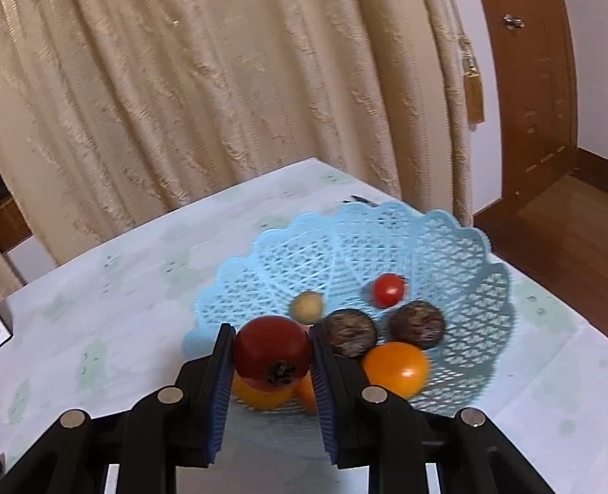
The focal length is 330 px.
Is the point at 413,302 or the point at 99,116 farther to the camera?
the point at 99,116

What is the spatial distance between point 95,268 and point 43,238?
28.2 centimetres

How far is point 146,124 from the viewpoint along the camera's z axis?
0.55 m

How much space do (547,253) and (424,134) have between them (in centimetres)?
90.8

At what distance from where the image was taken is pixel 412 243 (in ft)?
0.85

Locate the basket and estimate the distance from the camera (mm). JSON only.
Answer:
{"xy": [459, 244], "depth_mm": 225}

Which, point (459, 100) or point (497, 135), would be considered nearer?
point (459, 100)

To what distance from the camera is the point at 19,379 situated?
0.885 ft

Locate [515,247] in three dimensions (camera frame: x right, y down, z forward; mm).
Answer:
(958, -2, 1256)

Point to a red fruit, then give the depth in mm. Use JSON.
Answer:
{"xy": [271, 353], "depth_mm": 100}

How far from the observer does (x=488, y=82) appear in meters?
1.02

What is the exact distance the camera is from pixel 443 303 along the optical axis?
0.734 feet

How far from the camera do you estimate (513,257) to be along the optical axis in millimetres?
1215

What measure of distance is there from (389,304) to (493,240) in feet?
4.48

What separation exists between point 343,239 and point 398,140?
66.5 cm

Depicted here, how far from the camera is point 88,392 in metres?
0.24

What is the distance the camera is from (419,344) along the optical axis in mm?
195

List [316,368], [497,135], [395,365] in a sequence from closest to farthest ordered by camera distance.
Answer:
[316,368], [395,365], [497,135]

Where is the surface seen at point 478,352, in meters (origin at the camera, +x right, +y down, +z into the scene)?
(0.103, 0.060, 0.165)
